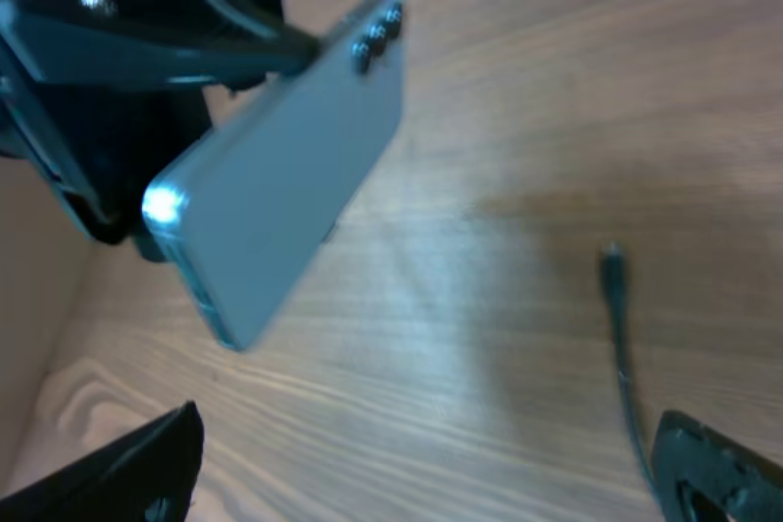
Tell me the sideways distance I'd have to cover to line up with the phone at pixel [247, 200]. 5.0 centimetres to the left
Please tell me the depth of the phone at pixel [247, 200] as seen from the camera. 13.0 centimetres
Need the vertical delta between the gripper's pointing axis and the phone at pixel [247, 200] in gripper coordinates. 3.2 centimetres up
